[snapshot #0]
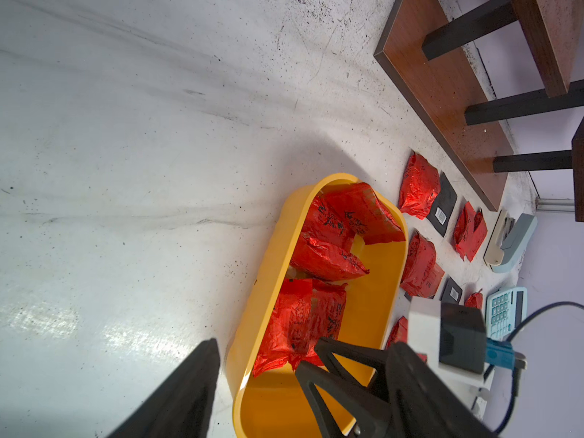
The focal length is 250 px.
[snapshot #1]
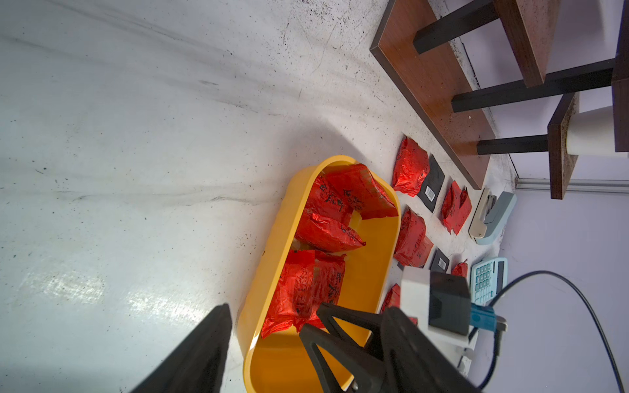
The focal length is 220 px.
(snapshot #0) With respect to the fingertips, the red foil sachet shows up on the right side of the frame.
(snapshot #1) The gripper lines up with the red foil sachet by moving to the right.
